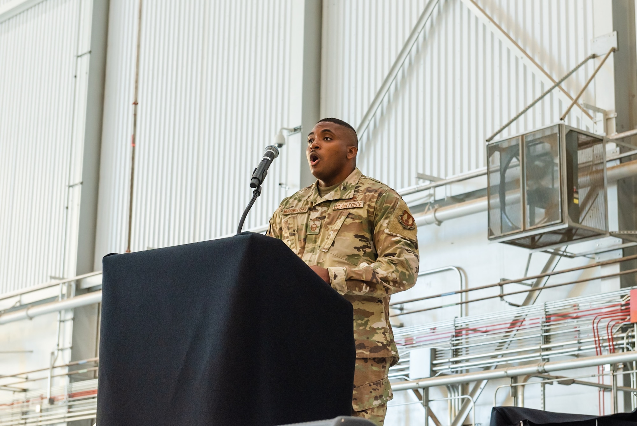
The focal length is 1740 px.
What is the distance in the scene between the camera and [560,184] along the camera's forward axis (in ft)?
38.3

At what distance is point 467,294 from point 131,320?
1074 cm

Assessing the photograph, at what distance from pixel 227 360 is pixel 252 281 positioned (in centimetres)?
18

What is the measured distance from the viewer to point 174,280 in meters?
3.92

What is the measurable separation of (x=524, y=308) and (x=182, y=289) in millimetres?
9690

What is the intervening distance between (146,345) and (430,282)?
37.6 feet

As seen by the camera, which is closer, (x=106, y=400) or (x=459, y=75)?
(x=106, y=400)

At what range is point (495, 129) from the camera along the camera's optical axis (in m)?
14.5

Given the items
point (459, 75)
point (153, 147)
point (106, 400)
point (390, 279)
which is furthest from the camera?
point (153, 147)

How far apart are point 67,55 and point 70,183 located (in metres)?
2.13

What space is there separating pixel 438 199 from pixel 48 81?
10.5 metres

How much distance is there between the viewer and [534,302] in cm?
1373

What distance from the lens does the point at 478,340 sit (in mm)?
14156

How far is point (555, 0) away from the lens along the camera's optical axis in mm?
14094

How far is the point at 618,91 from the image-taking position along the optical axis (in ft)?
42.4

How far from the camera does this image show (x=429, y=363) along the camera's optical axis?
47.2 feet

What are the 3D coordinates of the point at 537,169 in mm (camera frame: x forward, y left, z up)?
(12078, -1515, 301)

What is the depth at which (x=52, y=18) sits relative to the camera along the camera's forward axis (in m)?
25.0

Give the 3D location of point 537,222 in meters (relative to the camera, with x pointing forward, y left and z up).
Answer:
(11.87, -1.49, -0.07)

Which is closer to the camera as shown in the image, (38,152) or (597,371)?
(597,371)

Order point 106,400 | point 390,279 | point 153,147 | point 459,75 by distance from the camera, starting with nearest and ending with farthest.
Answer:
point 106,400
point 390,279
point 459,75
point 153,147

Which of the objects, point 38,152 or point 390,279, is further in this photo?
point 38,152

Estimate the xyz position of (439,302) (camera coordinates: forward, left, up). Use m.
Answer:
(15.07, -1.05, -0.78)
